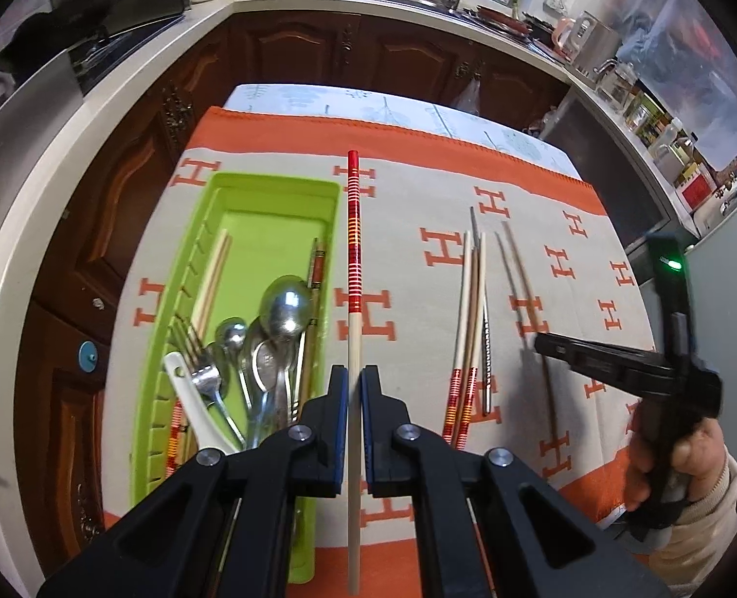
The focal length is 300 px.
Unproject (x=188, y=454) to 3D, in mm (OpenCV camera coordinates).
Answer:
(-127, 112, 163)

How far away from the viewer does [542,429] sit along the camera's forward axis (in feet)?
0.758

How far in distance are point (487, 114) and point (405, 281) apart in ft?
3.134

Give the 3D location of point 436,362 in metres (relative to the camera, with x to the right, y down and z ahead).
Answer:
(0.056, 0.053, 0.239)

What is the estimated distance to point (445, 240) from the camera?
29.4cm

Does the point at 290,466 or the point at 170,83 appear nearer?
the point at 290,466

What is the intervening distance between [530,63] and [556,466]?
1076 mm

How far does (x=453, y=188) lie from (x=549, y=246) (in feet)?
0.487

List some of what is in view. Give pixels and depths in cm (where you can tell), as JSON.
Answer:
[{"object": "red-striped chopstick", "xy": [354, 259], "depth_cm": 13.6}, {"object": "green tray", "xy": [332, 215]}]

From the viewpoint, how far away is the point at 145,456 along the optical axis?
0.133m

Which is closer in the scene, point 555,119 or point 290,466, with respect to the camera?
point 290,466

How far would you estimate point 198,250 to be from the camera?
211 millimetres

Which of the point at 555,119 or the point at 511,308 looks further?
the point at 555,119

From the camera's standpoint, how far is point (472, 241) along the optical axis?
0.994 ft

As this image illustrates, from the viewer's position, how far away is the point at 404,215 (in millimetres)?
296

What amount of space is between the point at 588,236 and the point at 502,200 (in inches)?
7.05

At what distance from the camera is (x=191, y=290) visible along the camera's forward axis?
0.204m

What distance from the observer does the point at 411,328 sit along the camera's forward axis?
0.247m
